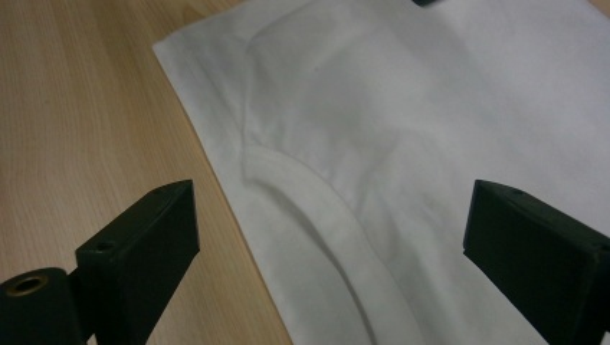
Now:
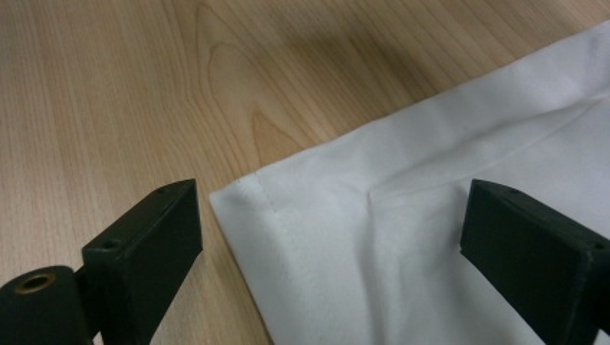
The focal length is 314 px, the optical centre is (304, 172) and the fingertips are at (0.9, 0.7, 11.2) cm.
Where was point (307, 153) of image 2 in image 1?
[212, 18]
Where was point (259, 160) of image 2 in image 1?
[183, 24]
